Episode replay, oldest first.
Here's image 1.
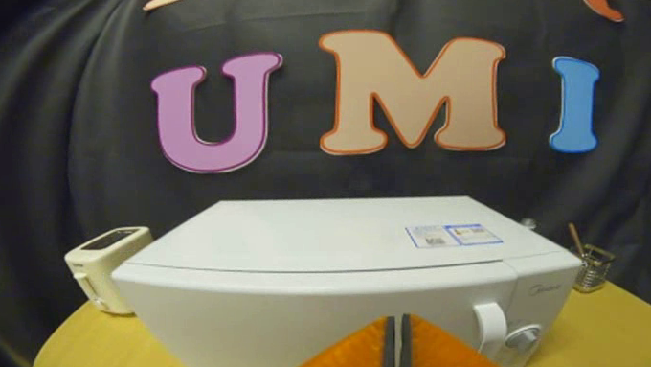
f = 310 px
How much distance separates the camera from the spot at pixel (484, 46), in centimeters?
47.2 centimeters
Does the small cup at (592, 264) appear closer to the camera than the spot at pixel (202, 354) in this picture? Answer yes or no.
no
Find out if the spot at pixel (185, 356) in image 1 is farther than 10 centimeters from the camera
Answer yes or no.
yes
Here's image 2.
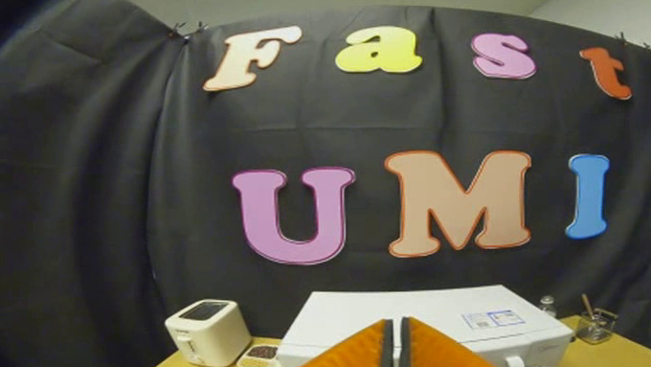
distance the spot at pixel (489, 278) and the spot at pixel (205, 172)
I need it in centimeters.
68.8 centimeters
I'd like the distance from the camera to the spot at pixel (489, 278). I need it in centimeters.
55.0 centimeters
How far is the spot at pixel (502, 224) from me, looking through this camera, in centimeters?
53.8 centimeters
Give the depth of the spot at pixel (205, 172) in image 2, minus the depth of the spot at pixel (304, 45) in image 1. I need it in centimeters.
16.1 centimeters
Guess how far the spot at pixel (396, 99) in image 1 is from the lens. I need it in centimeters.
52.5 centimeters
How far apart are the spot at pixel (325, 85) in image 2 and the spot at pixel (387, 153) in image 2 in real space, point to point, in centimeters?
21.5 centimeters
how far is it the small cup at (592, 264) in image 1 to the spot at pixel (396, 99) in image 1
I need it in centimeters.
54.8 centimeters
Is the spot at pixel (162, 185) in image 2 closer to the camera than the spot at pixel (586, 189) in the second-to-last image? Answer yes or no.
no
